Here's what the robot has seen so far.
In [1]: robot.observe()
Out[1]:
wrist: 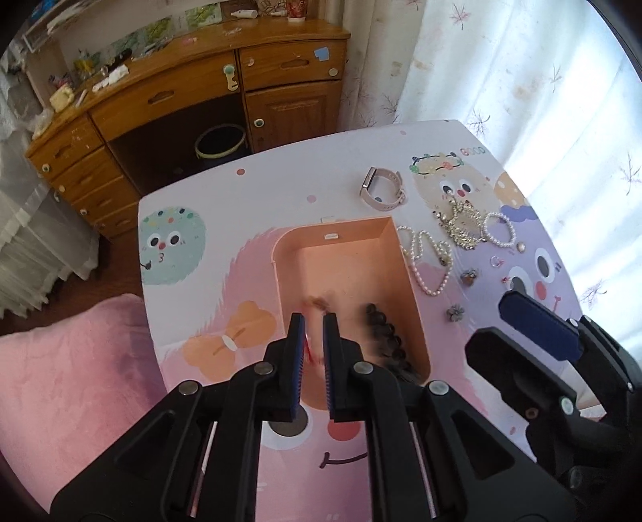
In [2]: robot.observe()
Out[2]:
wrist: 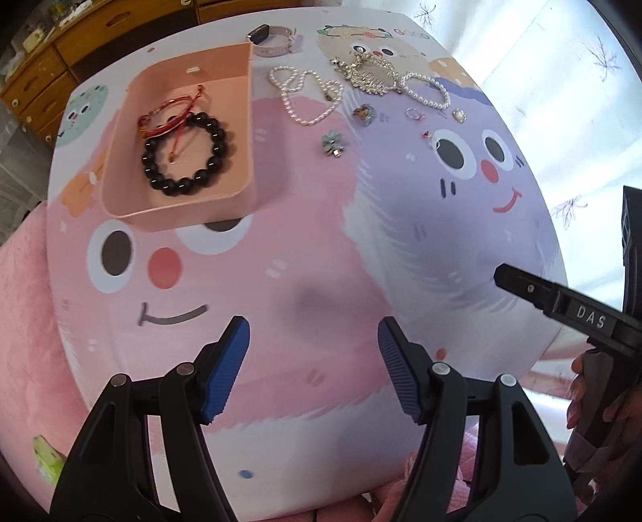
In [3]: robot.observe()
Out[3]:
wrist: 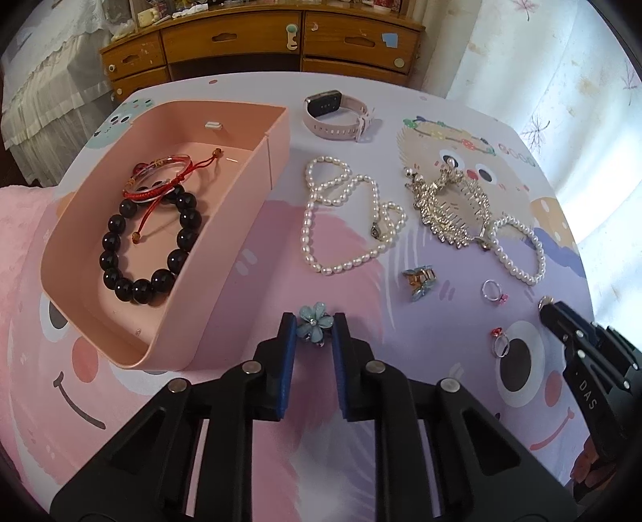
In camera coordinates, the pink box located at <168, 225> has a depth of fifteen centimetres.
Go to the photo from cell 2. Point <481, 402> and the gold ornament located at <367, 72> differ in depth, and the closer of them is point <481, 402>.
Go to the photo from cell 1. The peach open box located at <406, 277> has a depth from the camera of twenty-four centimetres.
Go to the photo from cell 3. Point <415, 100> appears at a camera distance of twenty-seven centimetres.
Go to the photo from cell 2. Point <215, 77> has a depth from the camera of twenty-one centimetres.
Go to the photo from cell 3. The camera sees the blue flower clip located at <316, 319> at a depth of thirteen centimetres.
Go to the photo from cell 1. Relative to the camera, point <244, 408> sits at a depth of six centimetres.
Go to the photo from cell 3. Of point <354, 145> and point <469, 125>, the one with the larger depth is point <469, 125>.
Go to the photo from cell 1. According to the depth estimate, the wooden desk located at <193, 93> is fifty-six centimetres from the camera.
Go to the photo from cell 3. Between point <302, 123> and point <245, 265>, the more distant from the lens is point <302, 123>.
